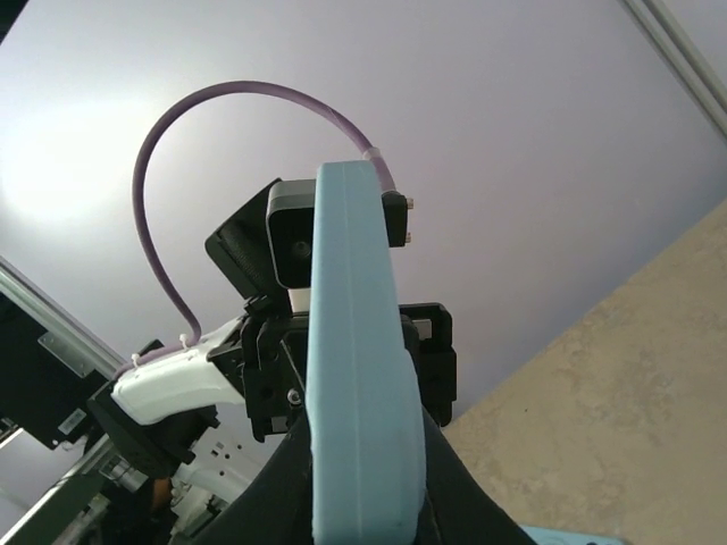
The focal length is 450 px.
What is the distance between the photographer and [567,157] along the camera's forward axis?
0.704m

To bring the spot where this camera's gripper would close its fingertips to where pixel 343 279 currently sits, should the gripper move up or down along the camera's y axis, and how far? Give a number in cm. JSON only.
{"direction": "up", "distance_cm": 3.2}

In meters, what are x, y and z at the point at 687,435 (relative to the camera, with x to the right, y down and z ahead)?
(0.331, 0.169, 0.449)

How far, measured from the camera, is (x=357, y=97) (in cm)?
68.1

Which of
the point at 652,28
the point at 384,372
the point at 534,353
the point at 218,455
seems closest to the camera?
the point at 384,372

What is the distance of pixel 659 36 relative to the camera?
644mm

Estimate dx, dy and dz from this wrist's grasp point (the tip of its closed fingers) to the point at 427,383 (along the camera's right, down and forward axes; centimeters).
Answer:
(3.1, 2.4, 12.8)

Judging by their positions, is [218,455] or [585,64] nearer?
[218,455]

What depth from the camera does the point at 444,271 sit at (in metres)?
0.758

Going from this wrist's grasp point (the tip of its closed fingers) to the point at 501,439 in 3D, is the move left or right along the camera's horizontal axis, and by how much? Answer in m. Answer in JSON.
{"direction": "right", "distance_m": 0.201}

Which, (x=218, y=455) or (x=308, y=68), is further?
(x=308, y=68)

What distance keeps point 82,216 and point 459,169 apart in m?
0.630

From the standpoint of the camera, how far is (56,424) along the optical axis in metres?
0.810

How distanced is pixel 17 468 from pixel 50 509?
10.980 feet

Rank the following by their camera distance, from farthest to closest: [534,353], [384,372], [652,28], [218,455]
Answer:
1. [534,353]
2. [652,28]
3. [218,455]
4. [384,372]

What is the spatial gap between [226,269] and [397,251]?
481 mm

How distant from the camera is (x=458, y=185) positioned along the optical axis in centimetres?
71.8

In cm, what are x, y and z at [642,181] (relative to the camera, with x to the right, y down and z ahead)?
(45.0, -14.4, 71.2)

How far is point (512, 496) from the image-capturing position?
1.827 ft

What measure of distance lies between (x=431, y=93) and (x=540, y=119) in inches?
6.91

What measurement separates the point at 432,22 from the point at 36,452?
13.037ft

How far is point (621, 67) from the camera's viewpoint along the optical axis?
2.187 ft

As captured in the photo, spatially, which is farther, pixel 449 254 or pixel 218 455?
pixel 449 254

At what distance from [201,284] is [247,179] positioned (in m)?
0.201

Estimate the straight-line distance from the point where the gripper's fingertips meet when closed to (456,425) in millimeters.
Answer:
724

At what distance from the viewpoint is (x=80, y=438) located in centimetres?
82.4

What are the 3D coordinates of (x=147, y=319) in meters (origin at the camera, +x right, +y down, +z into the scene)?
(-0.388, 0.089, 0.792)
